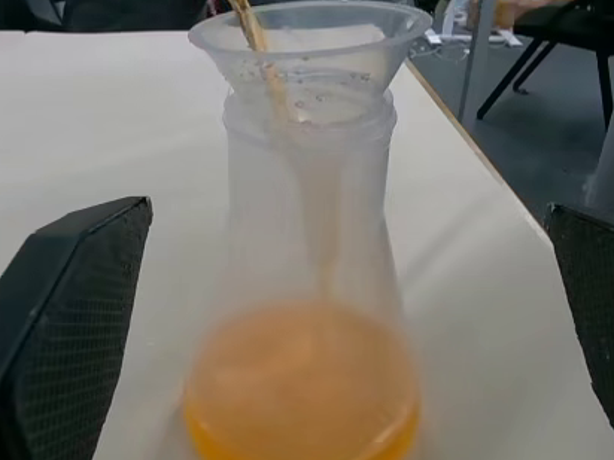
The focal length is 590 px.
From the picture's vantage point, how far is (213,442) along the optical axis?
22.7 centimetres

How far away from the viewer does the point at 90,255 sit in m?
0.074

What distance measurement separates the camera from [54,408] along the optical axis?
0.066m

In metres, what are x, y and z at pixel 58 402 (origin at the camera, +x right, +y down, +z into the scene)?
(-0.028, 0.020, 0.067)

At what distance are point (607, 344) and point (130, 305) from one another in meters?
0.070

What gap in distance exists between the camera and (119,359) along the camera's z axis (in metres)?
0.084

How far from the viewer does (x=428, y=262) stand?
13.29 inches

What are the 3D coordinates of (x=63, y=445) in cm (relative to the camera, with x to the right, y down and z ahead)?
(-2.8, 2.5, 6.8)

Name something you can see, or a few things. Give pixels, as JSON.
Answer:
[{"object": "funnel", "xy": [312, 45]}, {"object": "bottle", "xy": [309, 271]}]

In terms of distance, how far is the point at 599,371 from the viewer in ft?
0.280

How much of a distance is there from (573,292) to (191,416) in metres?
0.182

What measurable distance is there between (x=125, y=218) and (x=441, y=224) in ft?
1.016

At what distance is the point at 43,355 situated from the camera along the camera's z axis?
6.4 cm

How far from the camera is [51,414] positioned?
66 mm
